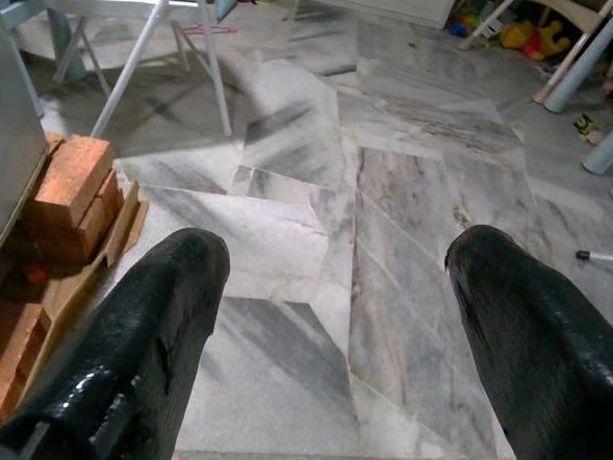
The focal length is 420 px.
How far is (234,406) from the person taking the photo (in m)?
0.806

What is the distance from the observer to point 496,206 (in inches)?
53.45

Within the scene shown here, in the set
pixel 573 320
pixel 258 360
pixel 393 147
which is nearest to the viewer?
pixel 573 320

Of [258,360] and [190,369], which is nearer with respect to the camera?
[190,369]

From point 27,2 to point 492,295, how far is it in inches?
53.49

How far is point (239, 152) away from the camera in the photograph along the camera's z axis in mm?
1279

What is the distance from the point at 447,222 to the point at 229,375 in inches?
30.55

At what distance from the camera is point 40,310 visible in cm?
76.7

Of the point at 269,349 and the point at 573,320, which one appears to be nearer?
the point at 573,320

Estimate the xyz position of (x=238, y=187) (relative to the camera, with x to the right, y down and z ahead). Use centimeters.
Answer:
(-19.1, -11.8, 117.9)

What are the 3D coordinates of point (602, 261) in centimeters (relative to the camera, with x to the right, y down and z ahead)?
(90.0, 9.7, 128.1)

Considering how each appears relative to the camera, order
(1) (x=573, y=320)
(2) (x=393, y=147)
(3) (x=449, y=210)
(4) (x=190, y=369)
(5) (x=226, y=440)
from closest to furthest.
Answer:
(1) (x=573, y=320), (4) (x=190, y=369), (5) (x=226, y=440), (3) (x=449, y=210), (2) (x=393, y=147)

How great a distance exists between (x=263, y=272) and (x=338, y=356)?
0.263 m

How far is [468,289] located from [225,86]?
5.058ft

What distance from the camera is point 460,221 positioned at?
127.5cm

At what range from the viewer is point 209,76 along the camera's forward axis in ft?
5.006

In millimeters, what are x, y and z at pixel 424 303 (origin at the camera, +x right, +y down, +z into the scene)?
(290, 182, 1044)

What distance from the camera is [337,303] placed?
0.997 metres

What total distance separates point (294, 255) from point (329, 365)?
291 millimetres

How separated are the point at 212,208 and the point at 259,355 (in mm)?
420

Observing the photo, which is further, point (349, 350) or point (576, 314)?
point (349, 350)

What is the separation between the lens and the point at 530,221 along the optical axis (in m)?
1.344

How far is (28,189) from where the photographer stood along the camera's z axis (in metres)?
0.750
